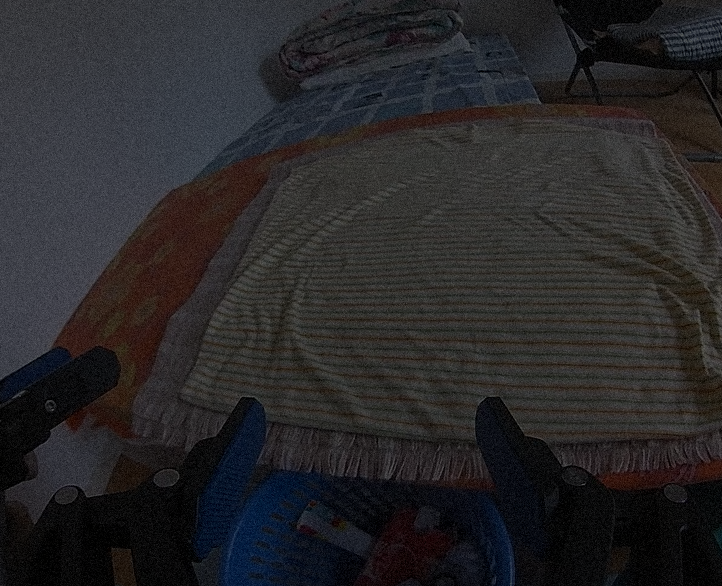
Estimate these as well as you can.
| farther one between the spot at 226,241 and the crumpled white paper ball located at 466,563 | the spot at 226,241 |
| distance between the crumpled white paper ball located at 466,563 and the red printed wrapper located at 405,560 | 7 cm |
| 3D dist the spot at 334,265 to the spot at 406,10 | 119 cm |
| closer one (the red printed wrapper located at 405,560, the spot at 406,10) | the red printed wrapper located at 405,560 |
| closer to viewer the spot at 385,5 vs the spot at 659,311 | the spot at 659,311 |
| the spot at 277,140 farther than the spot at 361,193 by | 49 cm |
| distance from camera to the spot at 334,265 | 40 cm |
